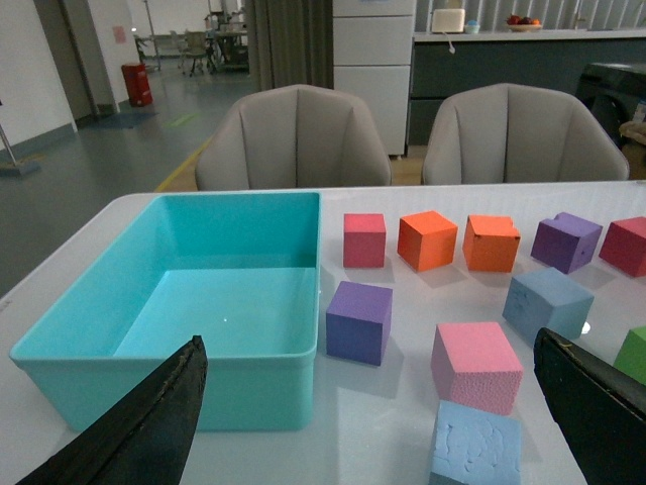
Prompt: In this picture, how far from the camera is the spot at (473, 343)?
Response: I'd say 35.7cm.

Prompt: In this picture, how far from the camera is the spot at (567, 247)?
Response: I'd say 54.1cm.

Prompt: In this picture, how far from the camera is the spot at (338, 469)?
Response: I'd say 32.5cm.

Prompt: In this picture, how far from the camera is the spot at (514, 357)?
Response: I'd say 34.1cm.

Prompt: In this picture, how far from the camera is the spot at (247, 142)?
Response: I'd say 103.9cm.

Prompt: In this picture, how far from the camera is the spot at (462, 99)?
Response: I'd say 103.3cm.

